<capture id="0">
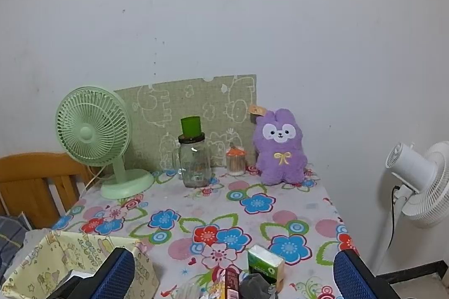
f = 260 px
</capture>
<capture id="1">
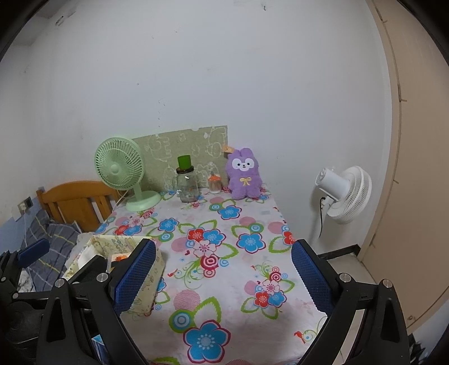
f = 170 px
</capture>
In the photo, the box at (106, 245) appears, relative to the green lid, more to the left.
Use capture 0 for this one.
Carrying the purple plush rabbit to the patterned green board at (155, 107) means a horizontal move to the left in the frame.
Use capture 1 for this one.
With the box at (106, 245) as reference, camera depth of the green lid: farther.
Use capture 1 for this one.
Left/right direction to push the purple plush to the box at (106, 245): left.
